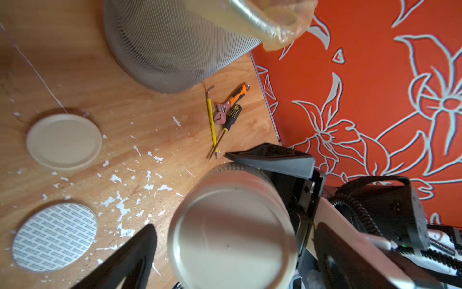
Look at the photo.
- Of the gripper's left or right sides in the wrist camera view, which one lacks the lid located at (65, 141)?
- Right.
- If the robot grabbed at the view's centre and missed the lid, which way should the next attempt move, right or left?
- Left.
